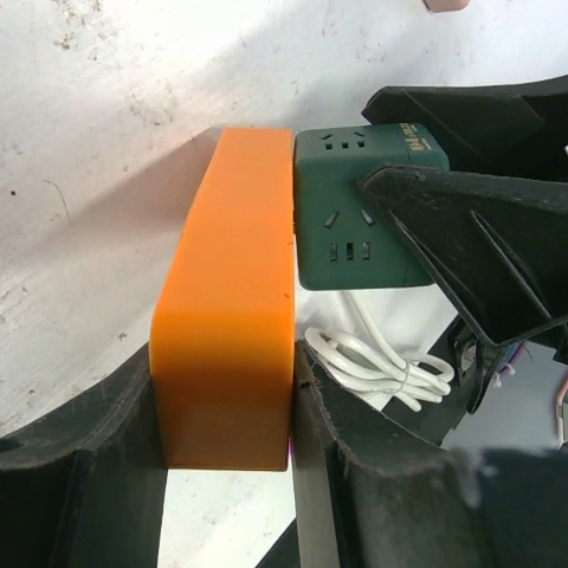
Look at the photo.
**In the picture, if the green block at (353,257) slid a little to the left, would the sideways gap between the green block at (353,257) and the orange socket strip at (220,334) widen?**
no

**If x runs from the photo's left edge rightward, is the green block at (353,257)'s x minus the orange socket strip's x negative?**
no

